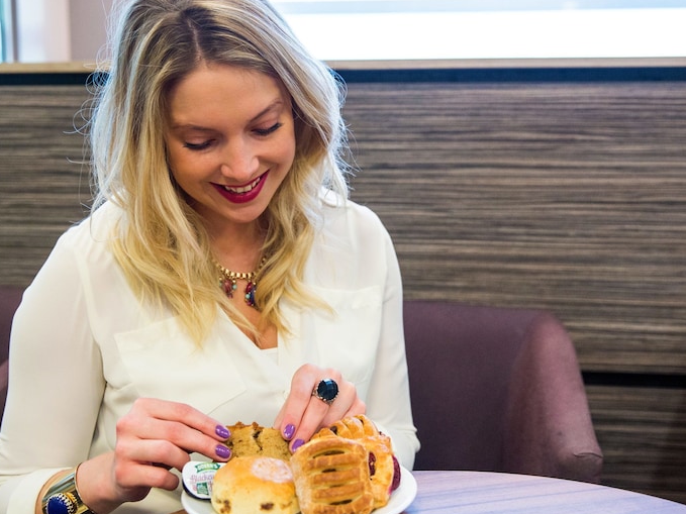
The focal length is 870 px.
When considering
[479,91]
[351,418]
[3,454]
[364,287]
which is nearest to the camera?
[351,418]

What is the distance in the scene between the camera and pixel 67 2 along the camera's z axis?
2399mm

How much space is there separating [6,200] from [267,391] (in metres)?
1.04

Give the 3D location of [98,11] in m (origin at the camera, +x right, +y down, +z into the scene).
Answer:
(-0.67, -0.67, 2.38)

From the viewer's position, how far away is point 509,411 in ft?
5.31

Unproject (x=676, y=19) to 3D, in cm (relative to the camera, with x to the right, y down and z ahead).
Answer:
(91, -65, 232)

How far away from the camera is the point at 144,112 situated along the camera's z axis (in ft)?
3.72

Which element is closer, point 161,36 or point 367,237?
point 161,36

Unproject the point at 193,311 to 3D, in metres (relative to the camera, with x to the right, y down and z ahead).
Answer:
(-0.20, 0.07, 1.20)

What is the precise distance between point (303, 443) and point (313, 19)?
1.79 metres

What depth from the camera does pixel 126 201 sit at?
1.22 meters

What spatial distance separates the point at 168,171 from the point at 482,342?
76cm

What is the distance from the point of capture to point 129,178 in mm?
1196

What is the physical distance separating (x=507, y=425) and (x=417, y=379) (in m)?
0.20

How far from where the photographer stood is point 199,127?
1.13 m

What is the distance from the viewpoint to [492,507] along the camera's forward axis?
3.00 ft

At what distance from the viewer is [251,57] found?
3.70ft

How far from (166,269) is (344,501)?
52 centimetres

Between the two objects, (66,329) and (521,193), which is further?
(521,193)

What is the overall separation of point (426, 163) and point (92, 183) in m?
0.71

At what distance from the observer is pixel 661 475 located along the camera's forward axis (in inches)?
71.5

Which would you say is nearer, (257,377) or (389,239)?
(257,377)

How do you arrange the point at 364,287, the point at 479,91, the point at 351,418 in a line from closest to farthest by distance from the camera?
1. the point at 351,418
2. the point at 364,287
3. the point at 479,91
